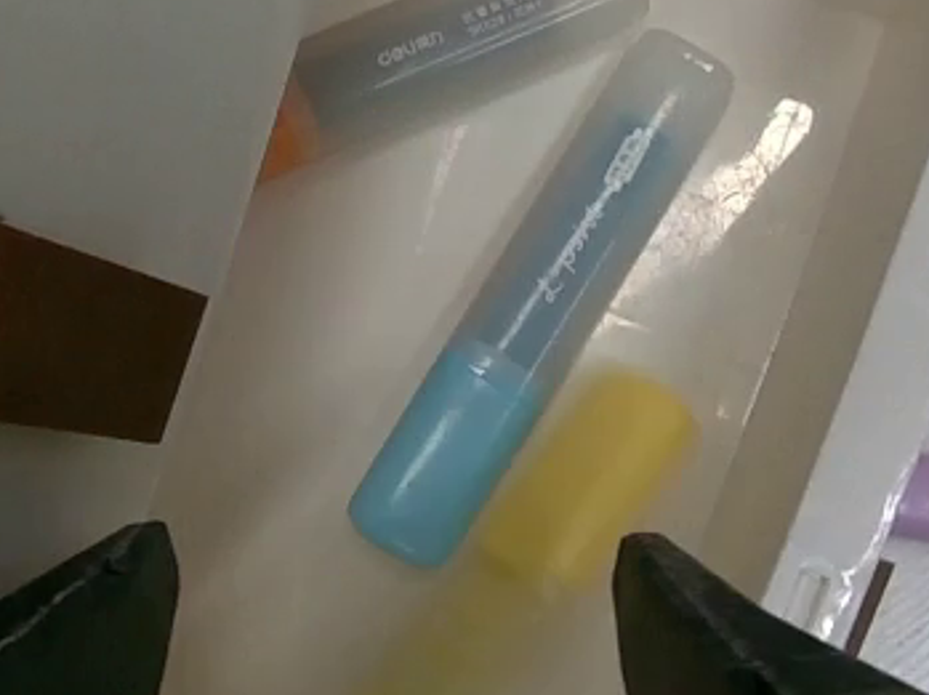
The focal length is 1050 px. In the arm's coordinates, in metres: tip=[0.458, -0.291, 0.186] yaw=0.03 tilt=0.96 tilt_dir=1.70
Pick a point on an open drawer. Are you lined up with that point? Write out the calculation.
Open drawer: pixel (927, 134)
Spot straight below the gripper: (452, 540)
Error right in the image ≈ 0.078 m
Error up in the image ≈ 0.063 m
Image right, in the arm's axes = (cos(yaw), sin(yaw)) = (cos(0.03), sin(0.03)) = (1.000, 0.030)
Image up, in the arm's axes = (-sin(yaw), cos(yaw)) = (-0.030, 1.000)
Move = error right × image right + error up × image up = 0.078 × (1.000, 0.030) + 0.063 × (-0.030, 1.000) = (0.076, 0.065) m
Target = tip + move = (0.458, -0.291) + (0.076, 0.065) = (0.534, -0.226) m
Length of the move = √(0.076² + 0.065²) = 0.100 m
Lined up (within 0.02 m)? 0.100 ≥ 0.02, so no
